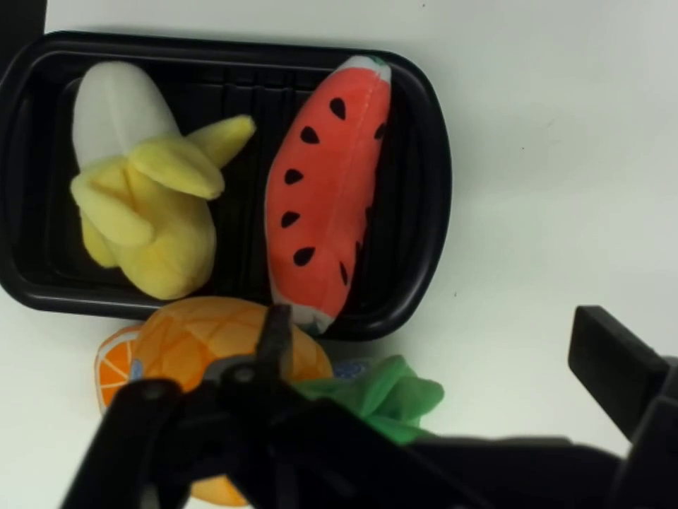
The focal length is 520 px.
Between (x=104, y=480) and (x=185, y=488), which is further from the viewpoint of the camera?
(x=185, y=488)

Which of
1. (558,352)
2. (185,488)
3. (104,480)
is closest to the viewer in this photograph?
(104,480)

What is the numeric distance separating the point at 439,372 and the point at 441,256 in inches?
2.58

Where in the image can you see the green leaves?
(393, 395)

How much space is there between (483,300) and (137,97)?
216 mm

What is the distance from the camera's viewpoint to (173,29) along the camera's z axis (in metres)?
0.308

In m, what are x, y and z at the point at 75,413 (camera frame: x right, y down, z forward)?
(-0.157, 0.095, 0.306)

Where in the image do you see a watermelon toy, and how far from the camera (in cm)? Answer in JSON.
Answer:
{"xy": [328, 190], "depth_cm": 24.9}

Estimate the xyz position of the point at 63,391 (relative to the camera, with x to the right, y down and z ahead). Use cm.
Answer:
(-16.5, 8.2, 30.7)

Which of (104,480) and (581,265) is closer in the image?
(104,480)

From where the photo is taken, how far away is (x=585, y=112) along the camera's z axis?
0.296 meters

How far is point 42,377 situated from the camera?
30.8cm

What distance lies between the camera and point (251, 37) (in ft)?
1.002

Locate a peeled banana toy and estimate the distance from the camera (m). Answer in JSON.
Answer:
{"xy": [150, 205], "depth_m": 0.252}

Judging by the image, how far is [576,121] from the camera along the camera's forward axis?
296 millimetres

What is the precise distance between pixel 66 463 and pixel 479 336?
25.4 cm

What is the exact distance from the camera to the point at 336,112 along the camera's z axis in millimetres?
251

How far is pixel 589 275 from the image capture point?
0.963 ft

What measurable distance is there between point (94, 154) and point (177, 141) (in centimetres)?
4.3

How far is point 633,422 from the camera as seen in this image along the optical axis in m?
0.129
